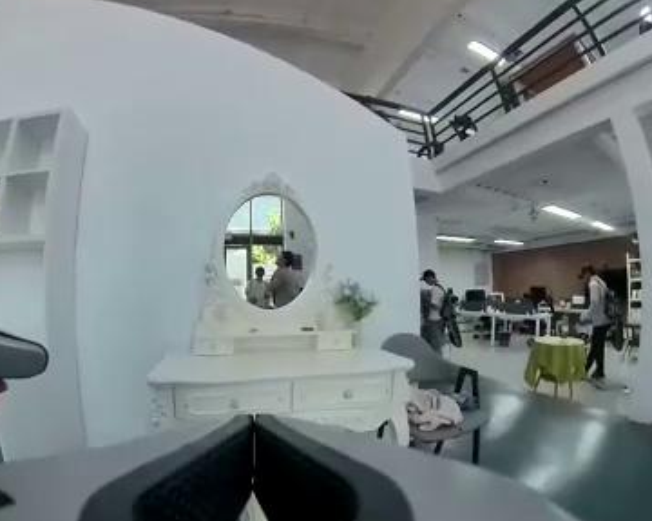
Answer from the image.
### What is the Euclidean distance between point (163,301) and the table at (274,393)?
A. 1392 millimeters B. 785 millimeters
B

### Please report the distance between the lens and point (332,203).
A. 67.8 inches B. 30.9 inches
A

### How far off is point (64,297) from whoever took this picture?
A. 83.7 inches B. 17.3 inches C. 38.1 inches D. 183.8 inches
C

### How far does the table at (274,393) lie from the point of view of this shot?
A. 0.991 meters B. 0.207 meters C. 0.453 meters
A

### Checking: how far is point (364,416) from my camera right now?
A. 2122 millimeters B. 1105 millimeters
B

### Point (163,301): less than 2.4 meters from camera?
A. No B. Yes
B

